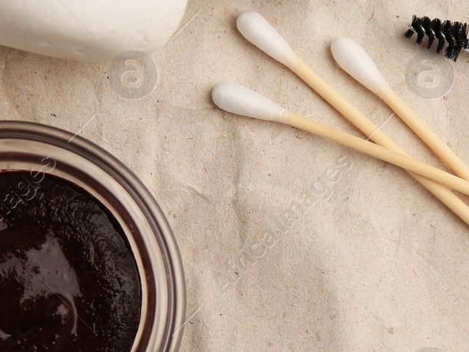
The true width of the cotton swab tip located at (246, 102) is 5 mm.
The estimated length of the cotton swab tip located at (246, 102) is 15 mm.
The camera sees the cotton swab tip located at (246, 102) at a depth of 181 mm.
